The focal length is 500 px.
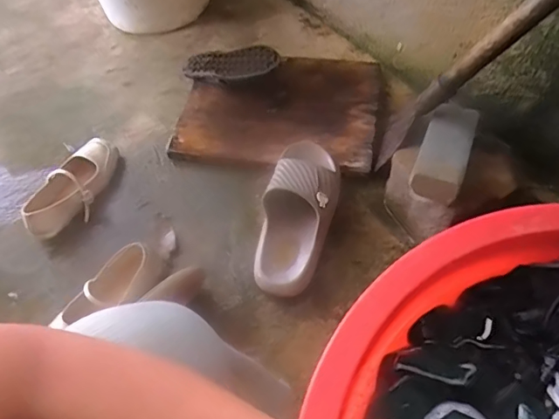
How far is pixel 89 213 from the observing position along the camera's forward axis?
32.27 inches

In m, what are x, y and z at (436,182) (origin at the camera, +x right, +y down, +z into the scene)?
(0.214, -0.036, 0.682)

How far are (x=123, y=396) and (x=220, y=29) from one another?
1005 millimetres

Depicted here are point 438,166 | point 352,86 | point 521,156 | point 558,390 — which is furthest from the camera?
point 352,86

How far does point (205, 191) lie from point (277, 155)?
138 mm

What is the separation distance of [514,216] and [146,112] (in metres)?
0.666

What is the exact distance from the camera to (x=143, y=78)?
1.011 m

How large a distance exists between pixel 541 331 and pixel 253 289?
15.23 inches

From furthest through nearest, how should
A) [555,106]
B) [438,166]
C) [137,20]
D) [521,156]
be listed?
[137,20], [521,156], [555,106], [438,166]

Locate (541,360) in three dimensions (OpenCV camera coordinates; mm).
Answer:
(303, 175, 579)

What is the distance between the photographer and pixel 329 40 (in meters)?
1.062

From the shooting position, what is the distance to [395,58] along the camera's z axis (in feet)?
3.193

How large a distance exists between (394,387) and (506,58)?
543mm

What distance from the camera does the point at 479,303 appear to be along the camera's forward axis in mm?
629

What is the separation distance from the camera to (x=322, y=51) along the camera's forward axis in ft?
3.437

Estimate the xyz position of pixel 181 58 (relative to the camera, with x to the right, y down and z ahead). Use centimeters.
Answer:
(-20.9, -32.3, 106.6)

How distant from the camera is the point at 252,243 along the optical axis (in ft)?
2.584

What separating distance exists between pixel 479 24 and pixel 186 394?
0.793 meters

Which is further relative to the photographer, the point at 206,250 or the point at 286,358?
the point at 206,250

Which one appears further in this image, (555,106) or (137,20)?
(137,20)

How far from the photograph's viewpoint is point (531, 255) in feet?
2.077

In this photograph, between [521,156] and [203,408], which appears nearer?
[203,408]

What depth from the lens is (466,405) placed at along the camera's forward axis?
0.556m
